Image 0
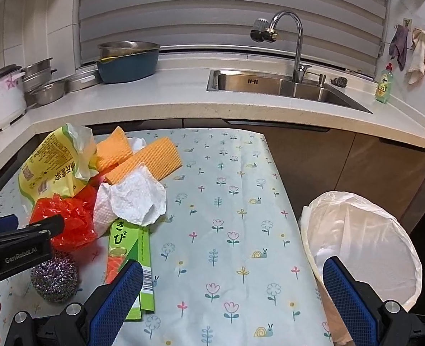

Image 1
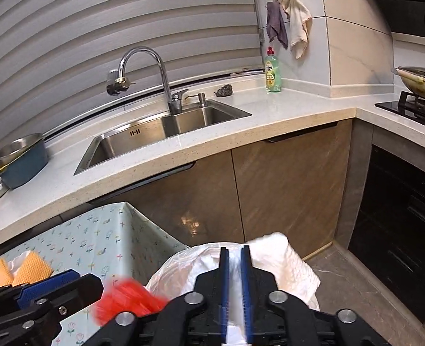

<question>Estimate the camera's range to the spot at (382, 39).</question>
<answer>29.0 inches</answer>
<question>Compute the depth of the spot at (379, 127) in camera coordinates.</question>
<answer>23.6 inches</answer>
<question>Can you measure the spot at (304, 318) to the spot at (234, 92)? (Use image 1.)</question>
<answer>45.3 inches</answer>
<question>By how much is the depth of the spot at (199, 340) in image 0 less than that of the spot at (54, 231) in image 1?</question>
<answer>11.6 inches</answer>
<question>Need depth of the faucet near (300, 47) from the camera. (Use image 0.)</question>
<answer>32.1 inches</answer>
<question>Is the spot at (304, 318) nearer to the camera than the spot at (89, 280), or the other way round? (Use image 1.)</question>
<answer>the spot at (304, 318)</answer>
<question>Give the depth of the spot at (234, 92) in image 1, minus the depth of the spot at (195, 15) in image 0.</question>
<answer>8.7 inches</answer>
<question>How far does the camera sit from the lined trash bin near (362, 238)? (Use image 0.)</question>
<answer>14.8 inches</answer>
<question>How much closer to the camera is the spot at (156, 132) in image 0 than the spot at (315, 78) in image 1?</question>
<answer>11.0 inches</answer>
